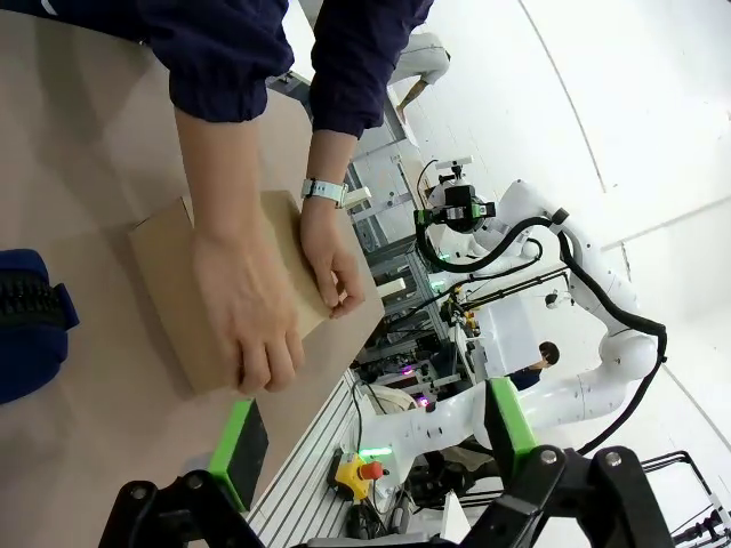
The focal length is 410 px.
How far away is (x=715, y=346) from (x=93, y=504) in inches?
182.54

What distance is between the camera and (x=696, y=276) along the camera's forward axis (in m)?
3.330

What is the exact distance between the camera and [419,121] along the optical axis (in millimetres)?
3920

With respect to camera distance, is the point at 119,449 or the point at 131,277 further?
the point at 131,277

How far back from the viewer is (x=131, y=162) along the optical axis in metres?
0.397

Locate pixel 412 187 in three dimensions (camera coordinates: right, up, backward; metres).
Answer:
(0.277, 0.548, -2.413)

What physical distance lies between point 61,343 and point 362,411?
2.908 ft

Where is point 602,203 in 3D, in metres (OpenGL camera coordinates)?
(2.301, 0.743, -3.544)

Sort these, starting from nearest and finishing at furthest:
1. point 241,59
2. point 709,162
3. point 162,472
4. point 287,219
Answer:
point 241,59 → point 162,472 → point 287,219 → point 709,162

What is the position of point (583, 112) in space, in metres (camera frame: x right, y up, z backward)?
(2.105, 1.628, -3.420)

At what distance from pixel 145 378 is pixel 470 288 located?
118.64 inches

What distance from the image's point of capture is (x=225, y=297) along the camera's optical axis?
1.107 ft

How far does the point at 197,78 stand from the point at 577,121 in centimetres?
410.1

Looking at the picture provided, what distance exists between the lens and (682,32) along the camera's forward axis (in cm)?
280.3

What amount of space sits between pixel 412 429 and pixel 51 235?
0.812 metres

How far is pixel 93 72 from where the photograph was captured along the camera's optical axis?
0.356m

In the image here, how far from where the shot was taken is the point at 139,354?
341mm

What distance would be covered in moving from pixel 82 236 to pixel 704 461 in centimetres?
365.5

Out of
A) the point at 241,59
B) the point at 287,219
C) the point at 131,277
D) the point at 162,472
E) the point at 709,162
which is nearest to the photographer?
the point at 241,59

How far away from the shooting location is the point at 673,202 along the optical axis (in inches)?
129.08

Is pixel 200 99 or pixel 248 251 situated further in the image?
pixel 248 251

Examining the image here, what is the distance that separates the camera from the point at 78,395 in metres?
0.263

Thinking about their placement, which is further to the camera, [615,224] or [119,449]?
[615,224]
